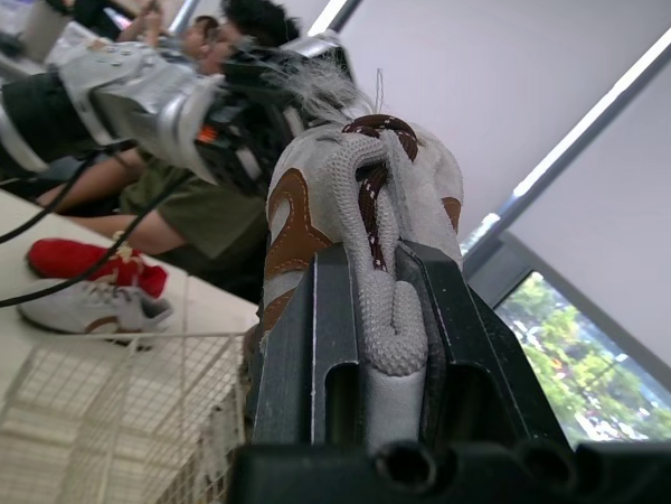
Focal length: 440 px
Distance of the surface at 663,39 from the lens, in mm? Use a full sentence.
The depth of the surface at 663,39 is 985mm.
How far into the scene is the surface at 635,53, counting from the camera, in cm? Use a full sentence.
The distance from the camera to the surface at 635,53 is 102.1cm.
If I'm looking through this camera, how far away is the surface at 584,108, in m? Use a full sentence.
From the lens, the surface at 584,108 is about 1.057m away.
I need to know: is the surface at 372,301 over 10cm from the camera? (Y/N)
N.
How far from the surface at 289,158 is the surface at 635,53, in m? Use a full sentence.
The surface at 289,158 lies at a distance from the surface at 635,53 of about 1.232m.
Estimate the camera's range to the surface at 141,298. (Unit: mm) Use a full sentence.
The camera is separated from the surface at 141,298 by 520mm.
